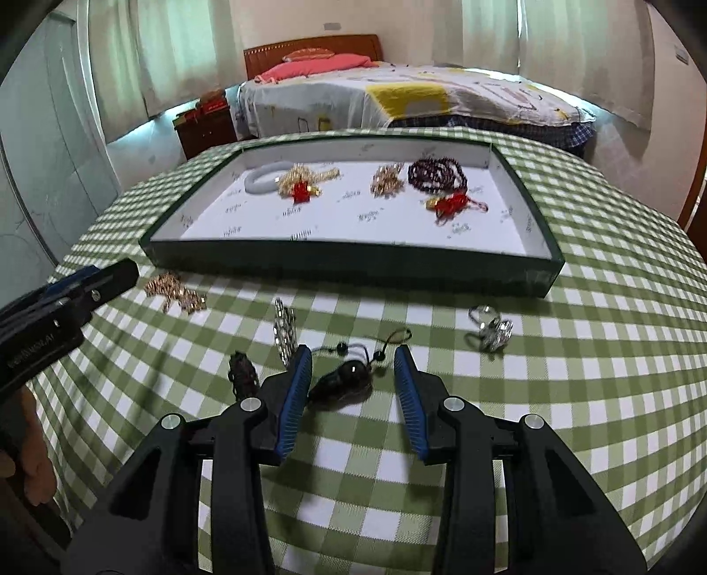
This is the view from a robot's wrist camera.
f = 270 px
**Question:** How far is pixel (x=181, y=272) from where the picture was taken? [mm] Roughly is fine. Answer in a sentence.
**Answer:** Looking through the camera, pixel (x=181, y=272) is about 205 millimetres away.

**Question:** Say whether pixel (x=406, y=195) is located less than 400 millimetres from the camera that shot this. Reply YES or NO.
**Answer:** YES

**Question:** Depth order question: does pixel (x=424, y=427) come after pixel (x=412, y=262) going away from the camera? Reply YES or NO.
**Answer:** NO

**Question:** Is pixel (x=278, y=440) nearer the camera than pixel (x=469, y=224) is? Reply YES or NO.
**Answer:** YES

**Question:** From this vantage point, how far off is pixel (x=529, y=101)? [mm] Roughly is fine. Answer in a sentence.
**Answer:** The picture puts pixel (x=529, y=101) at a depth of 745 millimetres.

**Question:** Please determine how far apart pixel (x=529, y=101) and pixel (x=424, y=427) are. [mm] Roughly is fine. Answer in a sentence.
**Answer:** A straight line from pixel (x=529, y=101) to pixel (x=424, y=427) would be 1252 millimetres long.

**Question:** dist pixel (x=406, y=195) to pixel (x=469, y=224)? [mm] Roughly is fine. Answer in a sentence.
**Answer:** The direct distance between pixel (x=406, y=195) and pixel (x=469, y=224) works out to 68 millimetres.

